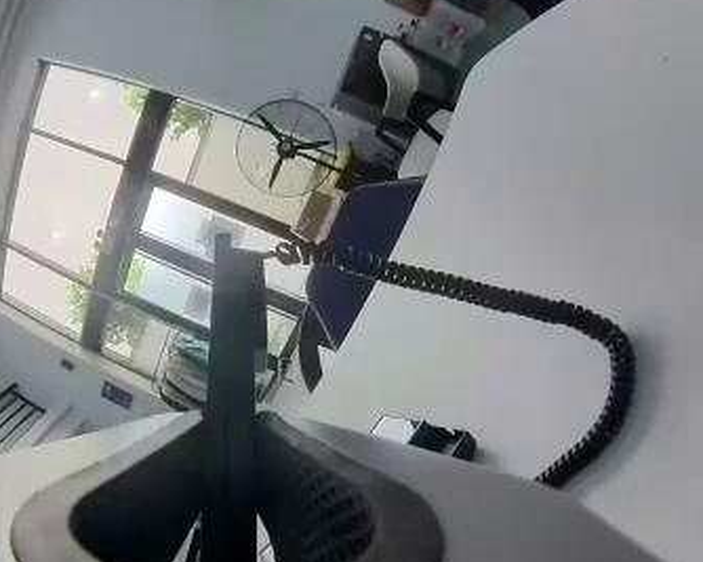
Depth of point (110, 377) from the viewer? 3.098 metres
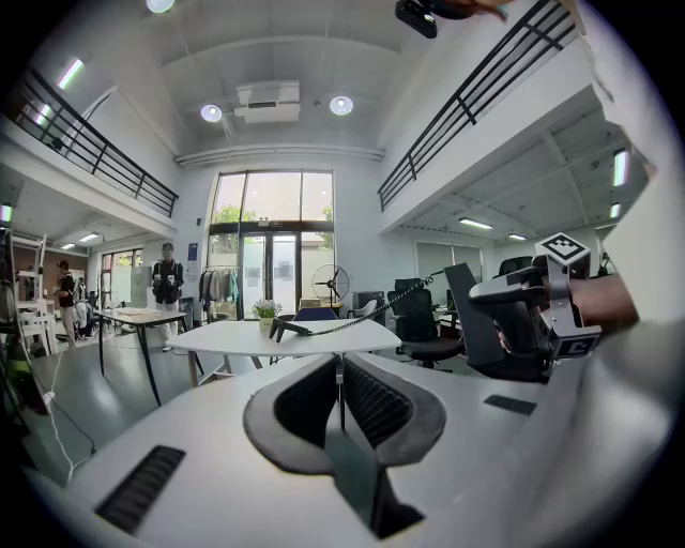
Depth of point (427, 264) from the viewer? 4.423 metres
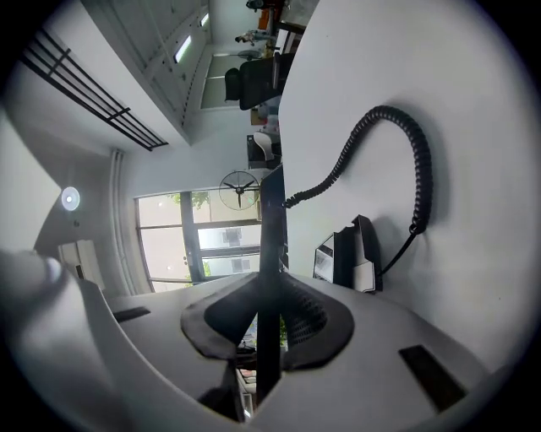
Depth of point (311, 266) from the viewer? 0.294 metres
